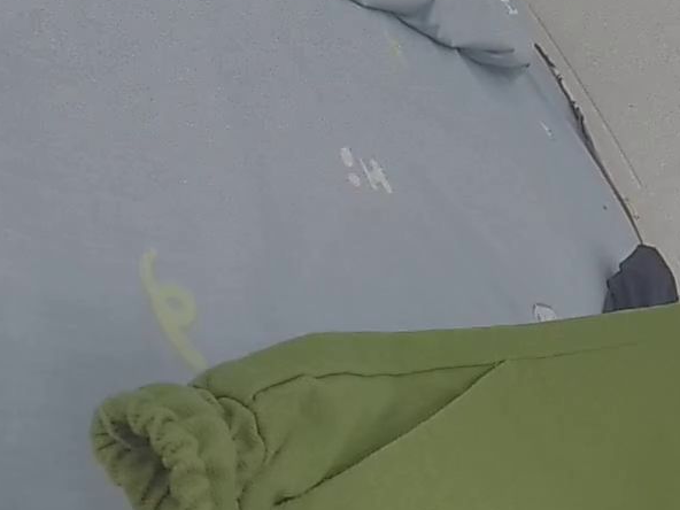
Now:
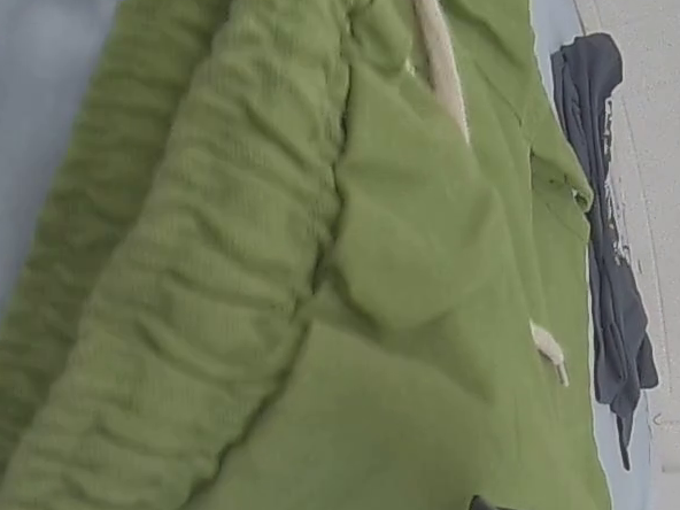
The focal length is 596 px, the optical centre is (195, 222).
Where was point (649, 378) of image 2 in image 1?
out of view
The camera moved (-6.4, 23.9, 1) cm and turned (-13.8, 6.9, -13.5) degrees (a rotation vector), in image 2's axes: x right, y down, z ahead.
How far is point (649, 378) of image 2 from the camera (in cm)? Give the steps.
In image 1: out of view, so can't triangulate
Depth by eye: about 63.7 cm
